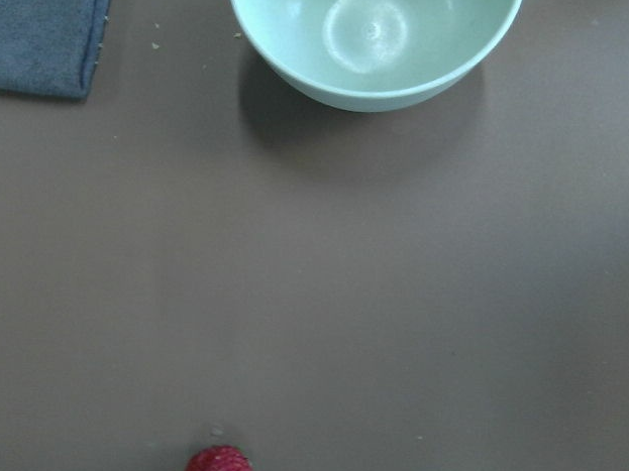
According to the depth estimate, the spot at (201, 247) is 0.25 meters from the camera.
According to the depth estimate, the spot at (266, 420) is 0.24 meters from the camera.
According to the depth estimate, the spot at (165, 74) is 0.27 meters from the camera.
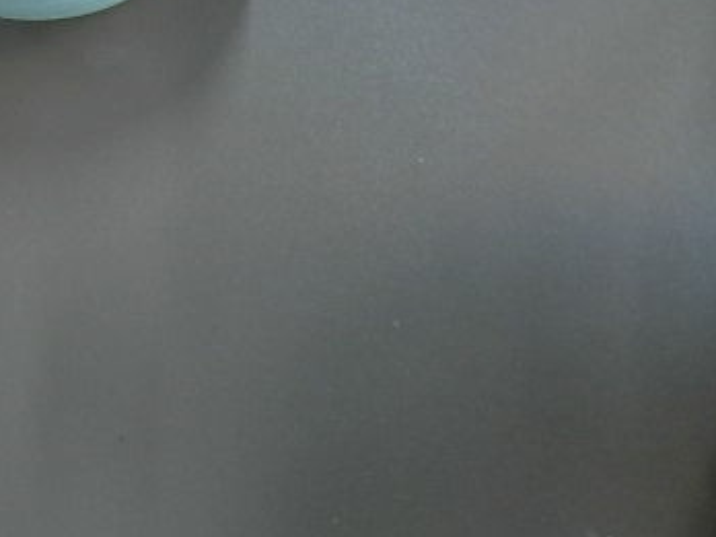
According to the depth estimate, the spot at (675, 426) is 0.28 meters from the camera.
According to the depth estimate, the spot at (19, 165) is 0.29 meters from the camera.
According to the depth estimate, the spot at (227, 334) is 0.28 meters from the camera.
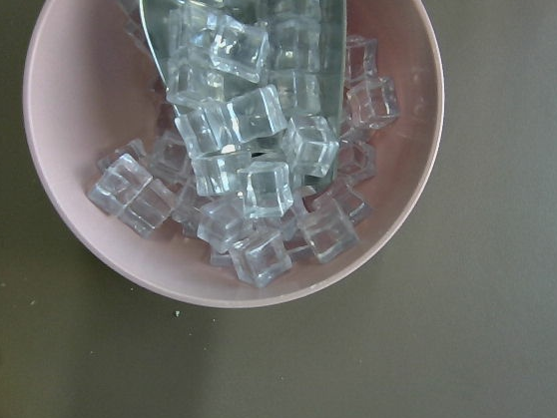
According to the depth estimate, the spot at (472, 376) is 0.31 meters from the camera.
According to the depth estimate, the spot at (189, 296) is 0.22 meters from the camera.
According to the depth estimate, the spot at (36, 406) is 0.32 meters from the camera.
